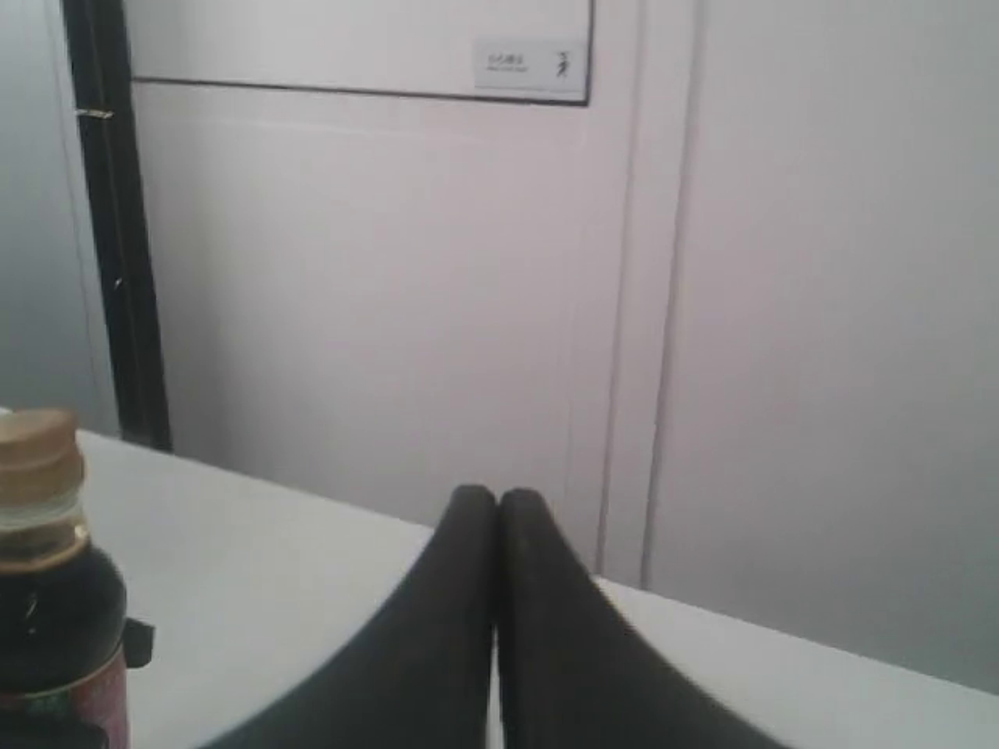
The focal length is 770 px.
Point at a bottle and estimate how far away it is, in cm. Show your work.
Pixel: (60, 584)
Opposite edges: (63, 412), (63, 720)
Span in the image = 720 − 412 = 308 px
Actual span ≈ 12.8 cm
Depth = focal length × actual span ÷ span in the image = 770 × 12.8 ÷ 308 = 32.0 cm
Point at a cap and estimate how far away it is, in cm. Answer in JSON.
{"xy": [39, 451], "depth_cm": 30.1}
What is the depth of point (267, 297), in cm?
120.6
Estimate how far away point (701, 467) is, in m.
1.009
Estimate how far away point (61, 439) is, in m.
0.311
